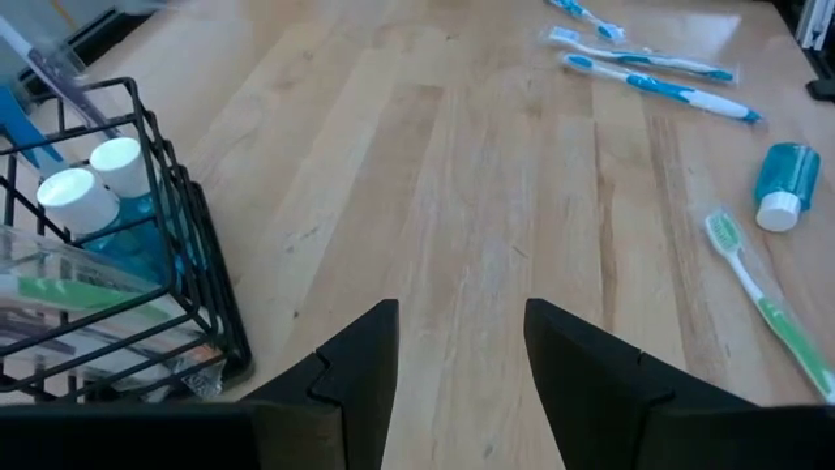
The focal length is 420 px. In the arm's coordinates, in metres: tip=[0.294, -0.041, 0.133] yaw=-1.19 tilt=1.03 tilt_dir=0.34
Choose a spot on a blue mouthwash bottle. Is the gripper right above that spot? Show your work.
Blue mouthwash bottle: pixel (76, 200)
Spot straight below the gripper: (423, 444)
Error right in the picture ≈ -0.154 m
Error up in the picture ≈ 0.069 m
Picture right, in the arm's axes = (cos(yaw), sin(yaw)) = (cos(-1.19), sin(-1.19)) = (0.372, -0.928)
Picture up, in the arm's axes = (-sin(yaw), cos(yaw)) = (0.928, 0.372)
Move = error right × picture right + error up × picture up = -0.154 × (0.372, -0.928) + 0.069 × (0.928, 0.372) = (0.007, 0.169) m
Target = tip + move = (0.294, -0.041) + (0.007, 0.169) = (0.301, 0.128) m
Distance to move = √(0.007² + 0.169²) = 0.169 m
Lined up (within 0.02 m)? 0.169 ≥ 0.02, so no
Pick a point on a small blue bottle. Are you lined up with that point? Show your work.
Small blue bottle: pixel (787, 180)
Spot straight below the gripper: (423, 444)
Error right in the picture ≈ 0.269 m
Error up in the picture ≈ 0.176 m
Picture right, in the arm's axes = (cos(yaw), sin(yaw)) = (cos(-1.19), sin(-1.19)) = (0.372, -0.928)
Picture up, in the arm's axes = (-sin(yaw), cos(yaw)) = (0.928, 0.372)
Move = error right × picture right + error up × picture up = 0.269 × (0.372, -0.928) + 0.176 × (0.928, 0.372) = (0.263, -0.184) m
Target = tip + move = (0.294, -0.041) + (0.263, -0.184) = (0.557, -0.225) m
Distance to move = √(0.263² + (-0.184)²) = 0.321 m
Lined up (within 0.02 m)? 0.321 ≥ 0.02, so no
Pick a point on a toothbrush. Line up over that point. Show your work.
Toothbrush: pixel (645, 82)
Spot straight below the gripper: (423, 444)
Error right in the picture ≈ 0.213 m
Error up in the picture ≈ 0.320 m
Picture right, in the arm's axes = (cos(yaw), sin(yaw)) = (cos(-1.19), sin(-1.19)) = (0.372, -0.928)
Picture up, in the arm's axes = (-sin(yaw), cos(yaw)) = (0.928, 0.372)
Move = error right × picture right + error up × picture up = 0.213 × (0.372, -0.928) + 0.320 × (0.928, 0.372) = (0.376, -0.079) m
Target = tip + move = (0.294, -0.041) + (0.376, -0.079) = (0.670, -0.120) m
Distance to move = √(0.376² + (-0.079)²) = 0.384 m
Lined up to begin with (within 0.02 m)? 0.384 ≥ 0.02, so no
